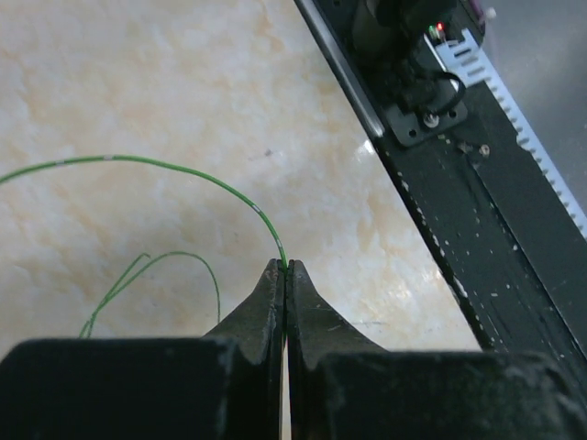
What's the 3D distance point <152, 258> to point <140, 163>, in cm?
8.2
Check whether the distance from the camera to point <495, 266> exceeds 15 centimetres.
yes
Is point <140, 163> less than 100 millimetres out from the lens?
no
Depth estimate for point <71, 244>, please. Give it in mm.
322
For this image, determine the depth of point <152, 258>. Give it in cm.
32.3
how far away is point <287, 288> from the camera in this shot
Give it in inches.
4.5
